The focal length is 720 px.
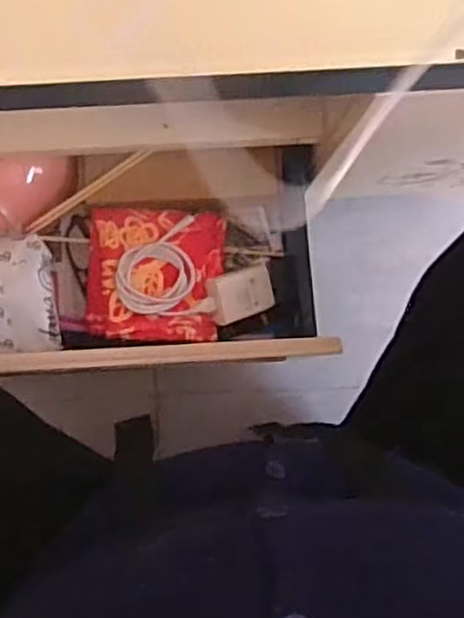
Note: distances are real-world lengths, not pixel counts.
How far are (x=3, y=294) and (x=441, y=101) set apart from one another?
0.45 m

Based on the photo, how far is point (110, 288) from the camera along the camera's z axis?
65.5 centimetres

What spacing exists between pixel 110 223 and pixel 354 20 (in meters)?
0.28

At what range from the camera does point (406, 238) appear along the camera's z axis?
822 millimetres

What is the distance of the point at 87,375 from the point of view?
0.77m

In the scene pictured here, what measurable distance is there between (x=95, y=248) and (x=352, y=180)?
0.28m

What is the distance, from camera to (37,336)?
61.4 centimetres

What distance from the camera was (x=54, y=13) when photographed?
18.20 inches

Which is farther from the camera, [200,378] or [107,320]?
[200,378]

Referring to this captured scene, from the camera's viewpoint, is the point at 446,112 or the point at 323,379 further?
the point at 323,379

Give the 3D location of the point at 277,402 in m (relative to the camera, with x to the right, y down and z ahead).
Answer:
(0.048, 0.103, 0.815)

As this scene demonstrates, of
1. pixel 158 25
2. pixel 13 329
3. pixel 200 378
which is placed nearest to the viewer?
pixel 158 25

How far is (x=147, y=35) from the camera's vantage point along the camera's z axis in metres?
0.48

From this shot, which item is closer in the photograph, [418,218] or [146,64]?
[146,64]

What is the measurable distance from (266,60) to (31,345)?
12.26 inches

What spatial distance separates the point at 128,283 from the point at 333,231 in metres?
0.28

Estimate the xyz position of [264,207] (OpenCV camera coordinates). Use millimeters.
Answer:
(31, -103, 724)

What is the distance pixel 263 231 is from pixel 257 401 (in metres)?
0.20

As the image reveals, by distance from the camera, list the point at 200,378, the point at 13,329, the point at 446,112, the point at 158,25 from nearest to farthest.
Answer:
the point at 158,25 < the point at 13,329 < the point at 446,112 < the point at 200,378

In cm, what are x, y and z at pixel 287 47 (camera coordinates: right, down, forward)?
(3.8, -18.4, 49.8)

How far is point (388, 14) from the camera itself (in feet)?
1.61

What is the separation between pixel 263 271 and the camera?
0.69 m

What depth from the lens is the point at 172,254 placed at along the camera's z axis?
2.218 ft
